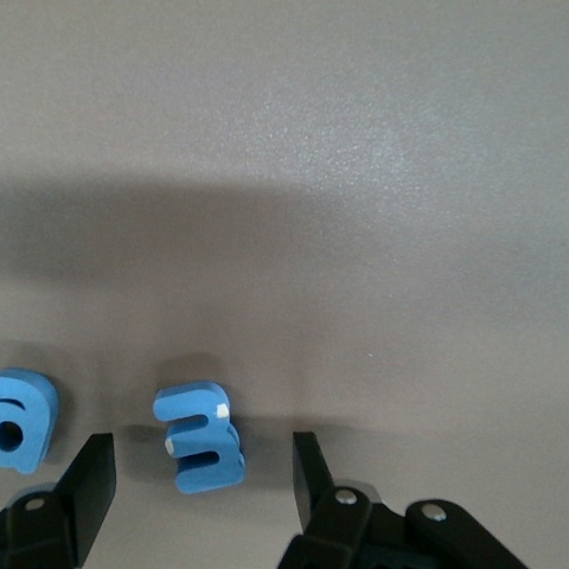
Q1. How long does the blue letter at pixel [198, 436] measure from end to end?
A) 9 mm
B) 37 mm
C) 5 mm
D) 19 mm
A1. B

Q2. Tell me the width of the blue letter at pixel [198, 436] in the real world.
A) 42 mm
B) 24 mm
C) 75 mm
D) 134 mm
A2. B

Q3. Work out how far the blue letter at pixel [198, 436] is from the camera's viewpoint.
A) 74 mm
B) 150 mm
A3. B

